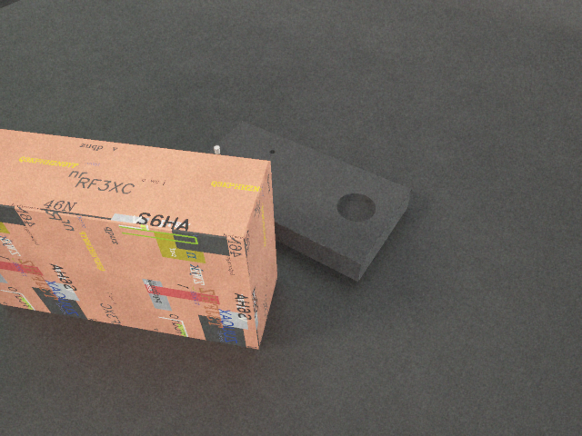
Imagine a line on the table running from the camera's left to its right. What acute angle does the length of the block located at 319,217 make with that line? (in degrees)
33
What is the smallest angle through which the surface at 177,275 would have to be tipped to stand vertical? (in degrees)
0
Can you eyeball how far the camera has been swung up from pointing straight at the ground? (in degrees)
42
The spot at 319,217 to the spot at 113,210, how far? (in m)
0.174
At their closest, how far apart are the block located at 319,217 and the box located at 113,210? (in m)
0.030
